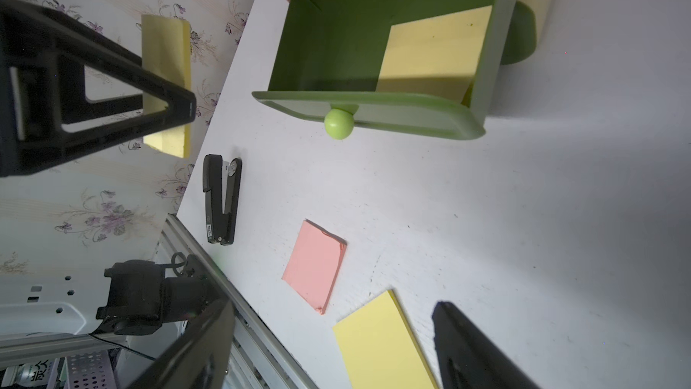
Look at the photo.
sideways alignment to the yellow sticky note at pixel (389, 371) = right: 5.5 cm
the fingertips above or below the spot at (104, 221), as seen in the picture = below
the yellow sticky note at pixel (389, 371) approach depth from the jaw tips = 6.6 cm
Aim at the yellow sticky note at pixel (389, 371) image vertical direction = down
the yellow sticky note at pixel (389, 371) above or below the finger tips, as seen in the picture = below
